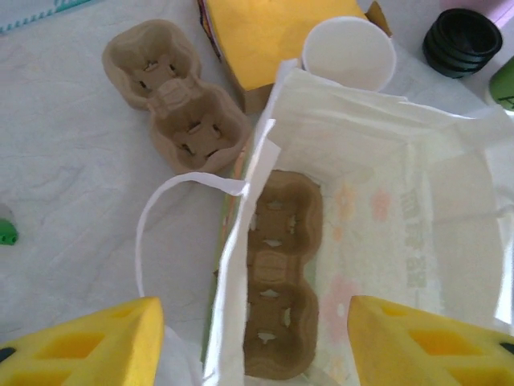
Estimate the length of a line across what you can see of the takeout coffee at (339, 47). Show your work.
Actual size ≈ 8.6 cm
Endpoints: (307, 36), (395, 66)
Size in the image = √((395 - 307)² + (66 - 36)²) = 93 px
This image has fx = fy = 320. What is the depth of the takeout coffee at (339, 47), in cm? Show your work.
Distance = focal length · actual size / size in the image = 320 · 8.6 / 93 = 29.6 cm
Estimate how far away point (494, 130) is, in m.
0.194
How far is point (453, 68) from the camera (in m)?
0.418
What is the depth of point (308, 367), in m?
0.337
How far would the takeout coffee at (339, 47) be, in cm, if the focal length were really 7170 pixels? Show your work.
Distance = focal length · actual size / size in the image = 7170 · 8.6 / 93 = 663.0 cm
